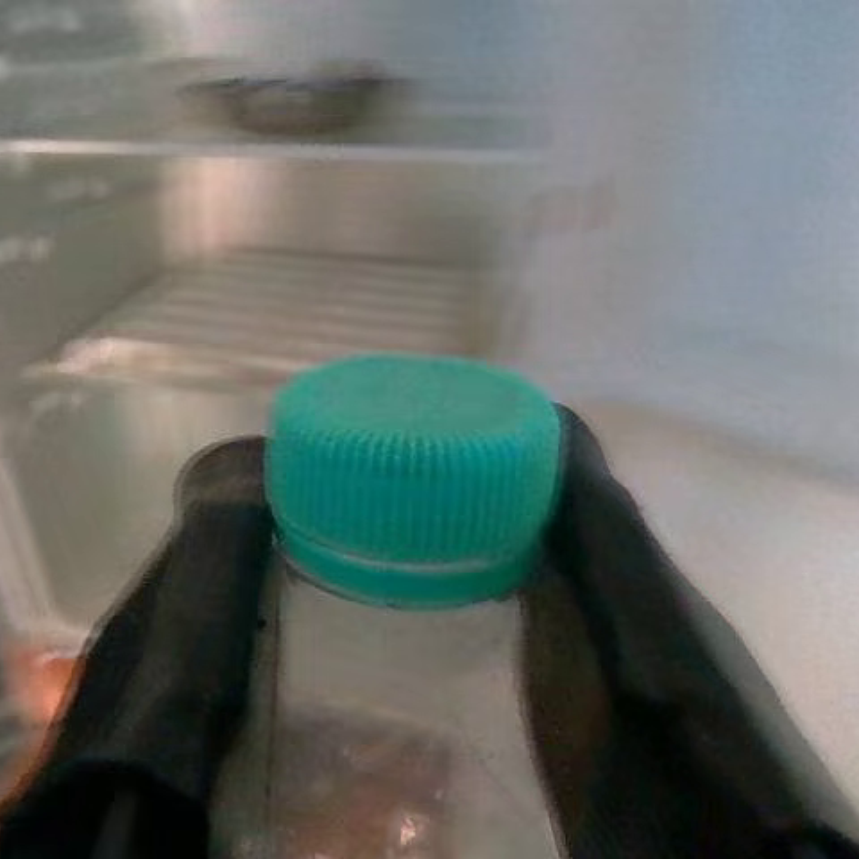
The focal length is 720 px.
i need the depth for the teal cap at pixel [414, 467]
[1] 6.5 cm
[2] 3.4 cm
1

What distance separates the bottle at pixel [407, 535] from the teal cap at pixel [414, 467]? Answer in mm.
7 mm

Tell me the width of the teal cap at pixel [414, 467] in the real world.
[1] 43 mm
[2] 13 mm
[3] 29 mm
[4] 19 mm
3

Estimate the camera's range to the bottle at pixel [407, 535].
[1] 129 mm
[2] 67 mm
2

